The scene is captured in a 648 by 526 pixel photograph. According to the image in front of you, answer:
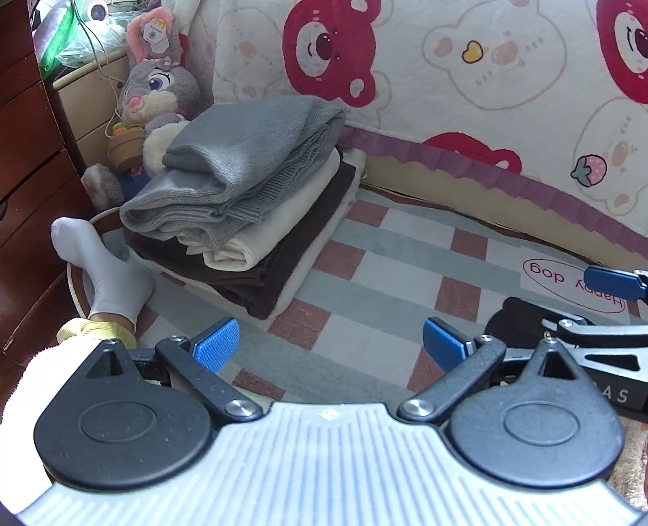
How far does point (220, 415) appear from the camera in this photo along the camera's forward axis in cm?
6.0

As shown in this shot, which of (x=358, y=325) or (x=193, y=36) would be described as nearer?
(x=358, y=325)

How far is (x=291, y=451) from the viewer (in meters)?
0.049

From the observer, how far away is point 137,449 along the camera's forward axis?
41 millimetres

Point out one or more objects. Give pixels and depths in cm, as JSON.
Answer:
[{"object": "checked mat", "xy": [397, 283], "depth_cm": 43.9}, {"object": "bear-print quilt", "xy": [465, 73], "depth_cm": 40.6}, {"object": "plush rabbit", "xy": [158, 89], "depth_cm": 51.9}]

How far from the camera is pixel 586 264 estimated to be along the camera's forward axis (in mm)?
459

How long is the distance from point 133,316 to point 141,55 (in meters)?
0.597

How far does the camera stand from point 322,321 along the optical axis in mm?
396

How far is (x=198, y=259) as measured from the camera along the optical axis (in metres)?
0.391

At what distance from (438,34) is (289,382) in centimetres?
57.3

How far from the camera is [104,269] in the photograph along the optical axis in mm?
411

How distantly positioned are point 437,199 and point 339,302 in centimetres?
32.2

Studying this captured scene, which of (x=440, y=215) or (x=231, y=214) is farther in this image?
(x=440, y=215)

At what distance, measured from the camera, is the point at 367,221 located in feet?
1.778

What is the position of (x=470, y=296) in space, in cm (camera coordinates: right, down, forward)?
(21.5, 6.1, 42.5)

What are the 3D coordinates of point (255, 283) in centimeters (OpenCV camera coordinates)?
(-9.1, 3.3, 37.0)

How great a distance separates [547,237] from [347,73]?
1.699 ft
